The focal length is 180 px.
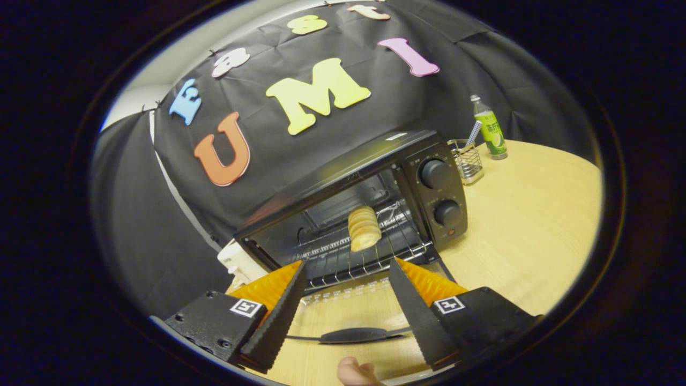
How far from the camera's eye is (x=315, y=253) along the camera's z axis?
0.31m

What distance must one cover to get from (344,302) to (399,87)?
0.72 metres

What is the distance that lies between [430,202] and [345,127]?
46.7cm

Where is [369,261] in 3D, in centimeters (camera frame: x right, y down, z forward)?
(3.3, 10.3, 24.0)

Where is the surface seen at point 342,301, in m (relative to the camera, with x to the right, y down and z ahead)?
(-0.007, 0.182, 0.234)

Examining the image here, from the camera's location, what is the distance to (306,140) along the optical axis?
0.56m

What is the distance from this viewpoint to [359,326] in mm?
173

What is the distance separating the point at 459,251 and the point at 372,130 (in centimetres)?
48.7

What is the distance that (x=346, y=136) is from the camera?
0.55 metres

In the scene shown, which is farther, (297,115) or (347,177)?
(297,115)

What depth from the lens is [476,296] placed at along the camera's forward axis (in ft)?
0.20

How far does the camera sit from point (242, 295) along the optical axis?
77mm

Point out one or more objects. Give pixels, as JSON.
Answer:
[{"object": "toaster oven", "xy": [353, 214]}, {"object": "wooden counter", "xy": [536, 225]}]

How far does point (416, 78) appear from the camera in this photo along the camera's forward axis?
18.20 inches

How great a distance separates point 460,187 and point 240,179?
69.0cm

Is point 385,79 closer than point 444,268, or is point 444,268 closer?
point 444,268

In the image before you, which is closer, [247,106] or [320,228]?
[320,228]

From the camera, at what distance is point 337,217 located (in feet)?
1.33
